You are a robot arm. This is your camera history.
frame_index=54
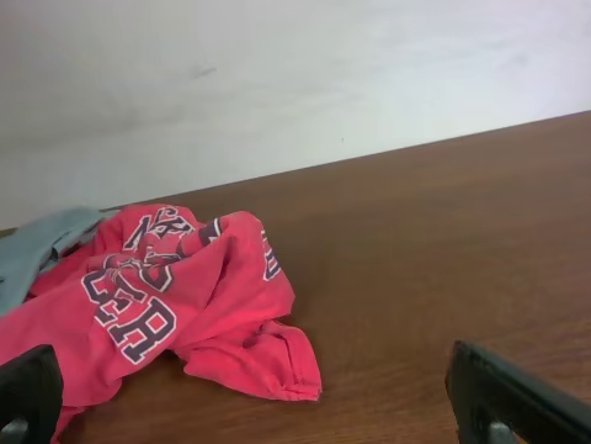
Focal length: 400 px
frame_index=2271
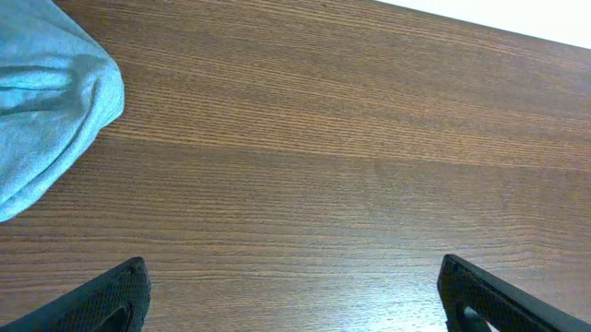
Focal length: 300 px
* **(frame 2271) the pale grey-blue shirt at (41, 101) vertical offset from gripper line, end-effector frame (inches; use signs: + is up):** +0.9
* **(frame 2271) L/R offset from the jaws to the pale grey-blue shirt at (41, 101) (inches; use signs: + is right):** -6.7
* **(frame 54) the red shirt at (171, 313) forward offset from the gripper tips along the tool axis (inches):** 6.4
